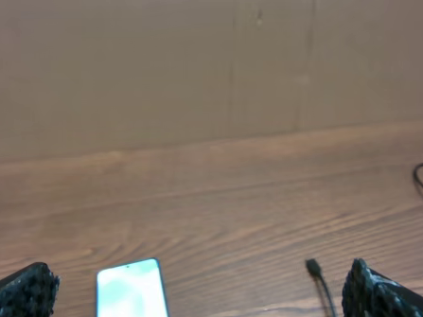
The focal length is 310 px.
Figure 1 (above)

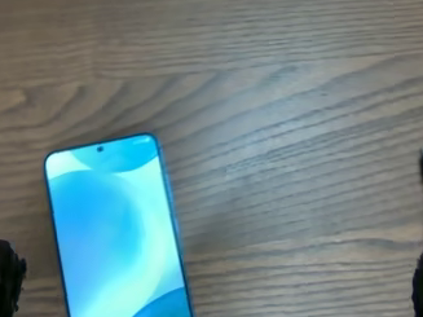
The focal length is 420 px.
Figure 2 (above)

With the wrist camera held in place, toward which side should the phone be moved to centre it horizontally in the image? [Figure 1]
right

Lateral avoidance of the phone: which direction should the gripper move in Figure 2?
right

